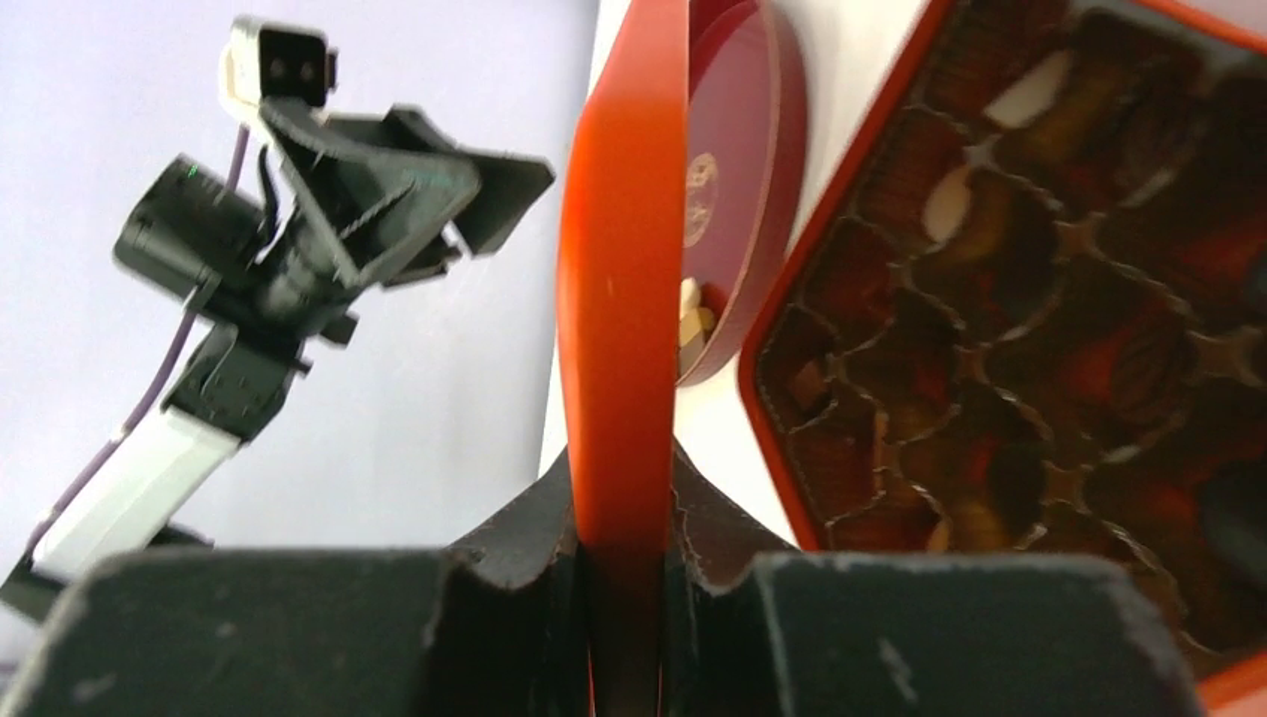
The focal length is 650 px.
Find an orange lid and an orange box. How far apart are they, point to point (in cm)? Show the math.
Orange lid: at (620, 224), depth: about 6.6 cm
Orange box: at (956, 90), depth: about 21.1 cm
Difference in the image plane: about 13.2 cm
Depth difference = 21.1 - 6.6 = 14.5 cm
Straight-line distance = sqrt(difference in the image plane^2 + depth difference^2) = sqrt(13.2^2 + 14.5^2) = 19.6 cm
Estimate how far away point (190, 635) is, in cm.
3.2
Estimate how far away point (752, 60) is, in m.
0.43
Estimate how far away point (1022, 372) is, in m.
0.18
